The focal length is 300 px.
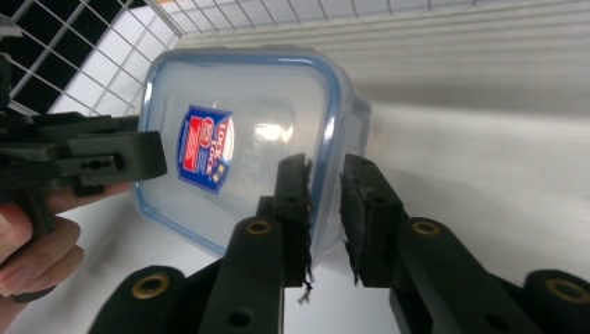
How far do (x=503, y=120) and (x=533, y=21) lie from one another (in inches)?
2.50

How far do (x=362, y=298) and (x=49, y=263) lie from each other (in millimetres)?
184

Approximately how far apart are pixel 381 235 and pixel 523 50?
149 millimetres

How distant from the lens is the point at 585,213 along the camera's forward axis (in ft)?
0.38

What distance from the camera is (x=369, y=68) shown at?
0.644 ft

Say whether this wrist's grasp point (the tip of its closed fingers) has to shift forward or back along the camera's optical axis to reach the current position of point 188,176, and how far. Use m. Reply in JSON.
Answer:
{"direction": "forward", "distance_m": 0.042}

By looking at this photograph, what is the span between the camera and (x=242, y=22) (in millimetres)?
289

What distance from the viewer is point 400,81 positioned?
0.595ft

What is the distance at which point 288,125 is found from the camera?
102 mm

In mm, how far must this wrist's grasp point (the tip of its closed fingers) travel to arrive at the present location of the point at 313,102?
33

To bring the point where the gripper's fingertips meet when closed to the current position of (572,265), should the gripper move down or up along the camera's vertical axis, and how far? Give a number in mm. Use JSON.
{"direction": "down", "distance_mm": 28}

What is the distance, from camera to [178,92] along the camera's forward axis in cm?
15.2

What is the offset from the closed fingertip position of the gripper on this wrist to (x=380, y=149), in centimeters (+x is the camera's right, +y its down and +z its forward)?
(3.9, -1.8, 5.5)

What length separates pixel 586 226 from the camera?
115mm

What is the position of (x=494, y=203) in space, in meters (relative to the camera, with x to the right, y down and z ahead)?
(0.088, 0.016, 0.132)

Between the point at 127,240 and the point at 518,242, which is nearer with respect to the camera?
the point at 518,242

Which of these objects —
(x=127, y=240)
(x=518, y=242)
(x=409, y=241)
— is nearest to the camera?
(x=409, y=241)

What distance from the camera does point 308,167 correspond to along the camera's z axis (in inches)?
3.72

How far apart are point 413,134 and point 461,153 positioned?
0.03 meters

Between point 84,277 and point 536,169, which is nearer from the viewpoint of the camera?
point 536,169

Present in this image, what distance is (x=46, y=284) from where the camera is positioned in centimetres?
18.8

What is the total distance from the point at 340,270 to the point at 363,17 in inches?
6.98

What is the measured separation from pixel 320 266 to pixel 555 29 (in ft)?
0.57

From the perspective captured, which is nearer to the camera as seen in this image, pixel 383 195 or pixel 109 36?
pixel 383 195

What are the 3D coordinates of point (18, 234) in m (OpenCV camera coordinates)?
(-0.134, 0.033, 0.147)

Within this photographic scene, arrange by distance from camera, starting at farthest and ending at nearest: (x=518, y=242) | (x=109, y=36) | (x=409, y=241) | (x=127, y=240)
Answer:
(x=109, y=36) → (x=127, y=240) → (x=518, y=242) → (x=409, y=241)

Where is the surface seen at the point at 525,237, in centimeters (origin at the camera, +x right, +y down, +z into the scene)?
(9.4, 2.8, 12.2)
